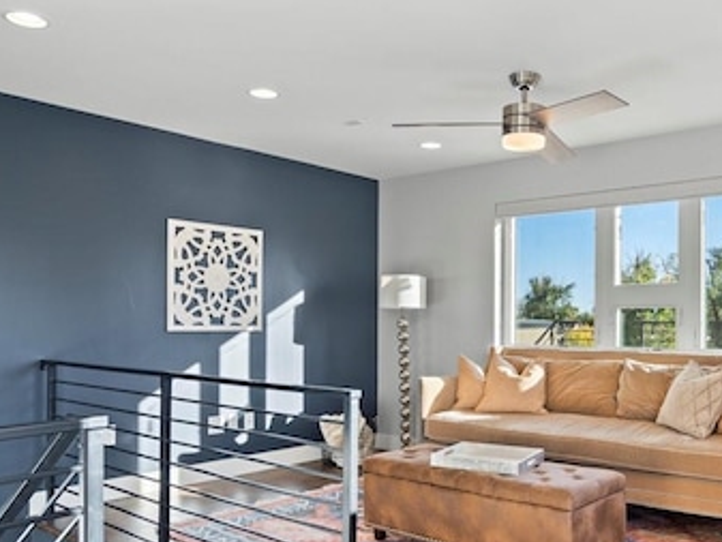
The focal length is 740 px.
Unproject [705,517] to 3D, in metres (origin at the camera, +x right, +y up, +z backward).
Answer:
(2.00, -1.43, -3.98)

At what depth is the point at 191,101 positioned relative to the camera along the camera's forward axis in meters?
4.61

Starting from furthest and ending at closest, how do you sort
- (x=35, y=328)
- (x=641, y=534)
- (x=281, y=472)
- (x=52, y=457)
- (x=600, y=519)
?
(x=281, y=472)
(x=35, y=328)
(x=641, y=534)
(x=600, y=519)
(x=52, y=457)

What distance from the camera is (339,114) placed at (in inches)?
187

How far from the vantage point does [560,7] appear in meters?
3.02

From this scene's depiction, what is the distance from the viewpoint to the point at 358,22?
3.31 m

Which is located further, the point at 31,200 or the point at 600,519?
the point at 31,200

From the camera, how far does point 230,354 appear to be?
18.3 feet

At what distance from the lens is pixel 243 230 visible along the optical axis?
18.7 ft

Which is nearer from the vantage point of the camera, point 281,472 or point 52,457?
point 52,457

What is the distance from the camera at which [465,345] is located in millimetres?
6102

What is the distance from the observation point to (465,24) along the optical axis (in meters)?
3.25

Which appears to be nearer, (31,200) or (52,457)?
(52,457)

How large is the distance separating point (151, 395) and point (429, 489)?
1.96 m

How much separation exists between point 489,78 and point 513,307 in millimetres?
2476

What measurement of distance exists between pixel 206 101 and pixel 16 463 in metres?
2.38

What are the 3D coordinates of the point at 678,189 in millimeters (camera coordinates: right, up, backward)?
(2179, 561, -4873)

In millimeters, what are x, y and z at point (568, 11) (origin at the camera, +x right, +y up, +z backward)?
(869, 1073, -3054)

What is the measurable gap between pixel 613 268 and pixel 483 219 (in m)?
1.22

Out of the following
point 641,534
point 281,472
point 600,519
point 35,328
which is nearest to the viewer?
point 600,519

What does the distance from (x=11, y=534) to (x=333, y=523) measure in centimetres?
188

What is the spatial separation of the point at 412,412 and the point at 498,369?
4.24 ft

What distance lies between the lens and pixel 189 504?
4687 mm
